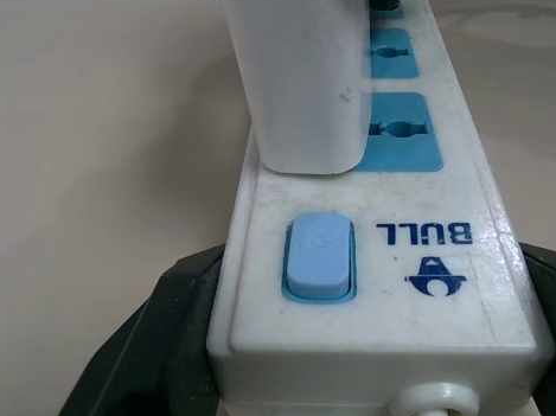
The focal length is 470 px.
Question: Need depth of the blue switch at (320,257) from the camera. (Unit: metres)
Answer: Roughly 0.082m.

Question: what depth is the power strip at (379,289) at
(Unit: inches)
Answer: Roughly 3.2in.

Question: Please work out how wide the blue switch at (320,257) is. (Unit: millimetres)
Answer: Roughly 12mm.

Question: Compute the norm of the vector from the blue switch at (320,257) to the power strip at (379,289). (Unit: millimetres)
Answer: Roughly 12mm.

